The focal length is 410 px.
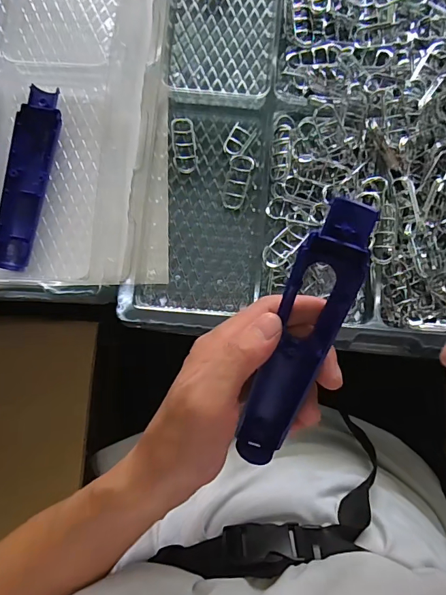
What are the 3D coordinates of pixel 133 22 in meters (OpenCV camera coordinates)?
(-0.087, -0.267, 0.405)

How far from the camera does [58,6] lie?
413 mm

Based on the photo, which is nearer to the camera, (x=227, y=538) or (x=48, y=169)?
(x=227, y=538)

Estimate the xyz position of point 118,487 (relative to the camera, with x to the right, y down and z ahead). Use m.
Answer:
(-0.064, 0.117, 0.253)

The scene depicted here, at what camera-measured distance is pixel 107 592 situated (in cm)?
29.3

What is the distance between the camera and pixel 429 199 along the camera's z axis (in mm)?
358

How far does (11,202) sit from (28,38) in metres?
0.173

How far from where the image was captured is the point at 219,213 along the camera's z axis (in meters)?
0.386

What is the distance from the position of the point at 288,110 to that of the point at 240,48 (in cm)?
8.4

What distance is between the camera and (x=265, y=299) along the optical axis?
262 mm

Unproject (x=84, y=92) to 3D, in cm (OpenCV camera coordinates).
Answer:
(-13.4, -19.9, 40.4)

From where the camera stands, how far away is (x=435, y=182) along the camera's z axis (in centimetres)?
35.8

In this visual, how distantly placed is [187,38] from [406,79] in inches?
8.38

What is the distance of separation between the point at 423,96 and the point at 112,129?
0.920ft

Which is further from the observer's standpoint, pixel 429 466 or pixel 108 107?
pixel 429 466

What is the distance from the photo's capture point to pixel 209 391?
219 millimetres

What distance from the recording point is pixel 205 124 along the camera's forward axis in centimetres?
39.8

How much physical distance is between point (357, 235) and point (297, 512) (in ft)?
0.733

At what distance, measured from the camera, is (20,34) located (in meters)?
0.414

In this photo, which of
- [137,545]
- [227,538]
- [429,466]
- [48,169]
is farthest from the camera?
[429,466]

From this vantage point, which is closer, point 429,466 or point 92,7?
point 92,7

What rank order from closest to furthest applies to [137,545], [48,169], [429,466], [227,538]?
[227,538]
[137,545]
[48,169]
[429,466]
